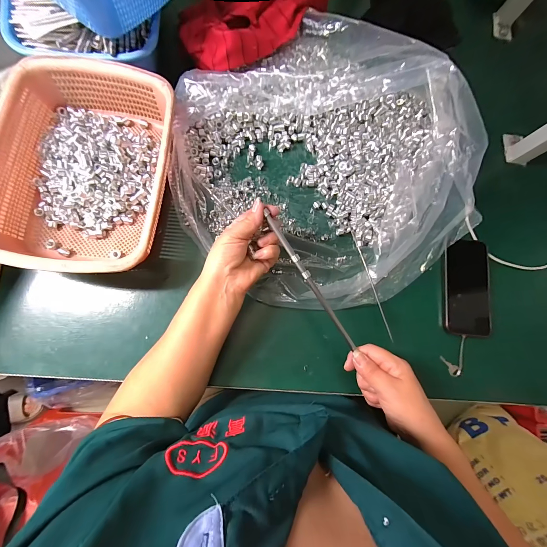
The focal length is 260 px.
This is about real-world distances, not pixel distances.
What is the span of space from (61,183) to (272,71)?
14.47 inches

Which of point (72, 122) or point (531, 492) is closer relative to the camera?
point (72, 122)

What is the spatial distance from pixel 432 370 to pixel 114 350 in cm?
48.5

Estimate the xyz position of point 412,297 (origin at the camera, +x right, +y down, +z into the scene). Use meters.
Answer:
(0.228, 0.040, 0.424)

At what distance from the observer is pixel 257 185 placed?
1.427 ft

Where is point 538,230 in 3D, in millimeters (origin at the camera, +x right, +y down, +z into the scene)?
(500, -80, 493)

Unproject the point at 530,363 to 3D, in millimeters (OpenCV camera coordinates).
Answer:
(466, 164, 466)

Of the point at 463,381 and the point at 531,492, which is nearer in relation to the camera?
the point at 463,381

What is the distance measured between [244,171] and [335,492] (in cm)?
42.9

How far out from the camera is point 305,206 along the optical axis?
0.438 m

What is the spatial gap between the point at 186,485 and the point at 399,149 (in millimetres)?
516

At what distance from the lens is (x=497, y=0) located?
1.805 ft

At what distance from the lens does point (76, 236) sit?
1.241 feet

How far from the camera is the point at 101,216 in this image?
38.0cm

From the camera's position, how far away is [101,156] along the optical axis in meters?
0.380

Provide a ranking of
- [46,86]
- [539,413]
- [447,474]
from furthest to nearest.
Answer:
[539,413], [46,86], [447,474]

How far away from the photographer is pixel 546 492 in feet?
2.425

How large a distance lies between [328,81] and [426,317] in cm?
41.8

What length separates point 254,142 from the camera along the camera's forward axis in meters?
0.447

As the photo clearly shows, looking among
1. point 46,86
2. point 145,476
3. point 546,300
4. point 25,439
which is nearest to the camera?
point 145,476

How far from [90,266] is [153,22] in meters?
0.376

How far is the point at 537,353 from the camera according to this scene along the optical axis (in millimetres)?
464

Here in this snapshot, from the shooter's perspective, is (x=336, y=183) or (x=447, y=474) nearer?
(x=447, y=474)
